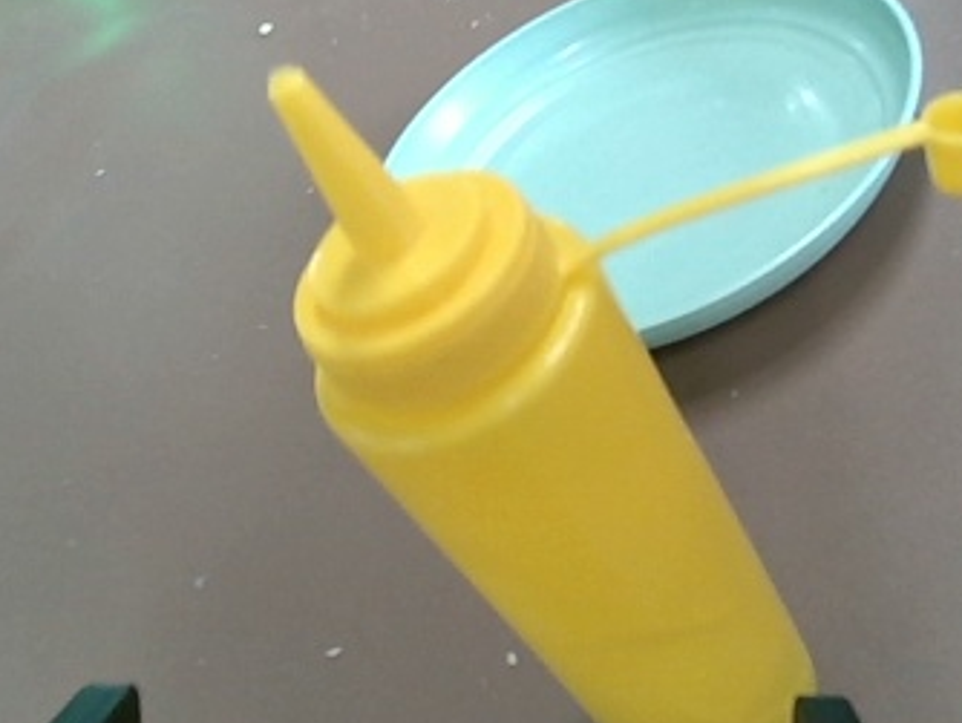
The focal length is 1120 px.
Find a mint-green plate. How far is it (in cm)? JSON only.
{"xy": [681, 79], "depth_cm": 42.5}
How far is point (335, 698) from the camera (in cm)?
30.1
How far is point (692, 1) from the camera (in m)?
0.440
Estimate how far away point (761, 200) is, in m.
0.363
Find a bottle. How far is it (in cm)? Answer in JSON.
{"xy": [491, 381], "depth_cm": 15.2}
